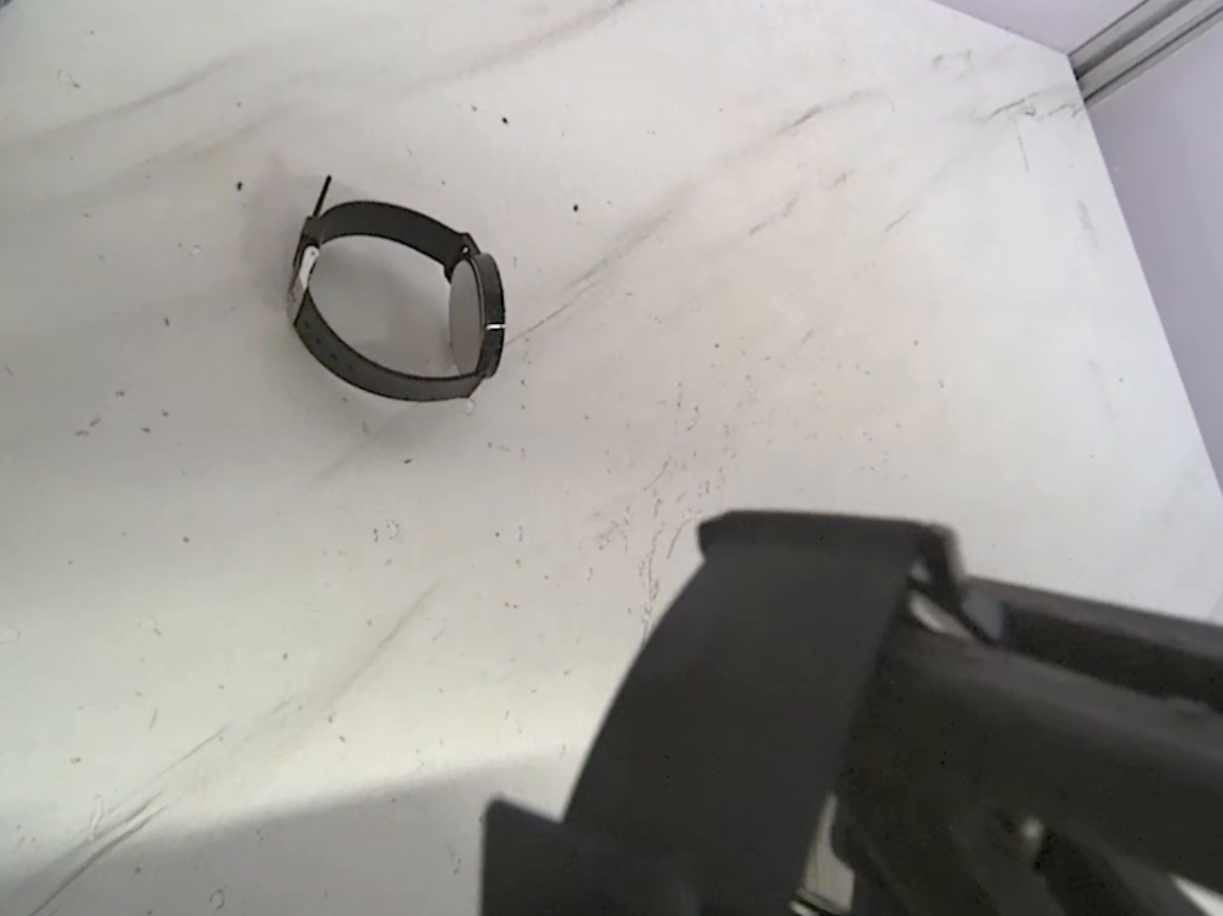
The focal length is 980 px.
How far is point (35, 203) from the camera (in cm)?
28.9
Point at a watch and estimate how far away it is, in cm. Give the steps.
Pixel: (395, 225)
Opposite edges: (366, 391), (428, 217)
Apparent size = √((428 - 366)² + (391 - 217)²) = 185 px
Real size ≈ 6.3 cm
Distance from the camera = focal length × real size / apparent size = 980 × 6.3 / 185 = 33.4 cm
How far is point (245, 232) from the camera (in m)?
0.322
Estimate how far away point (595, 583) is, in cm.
34.8
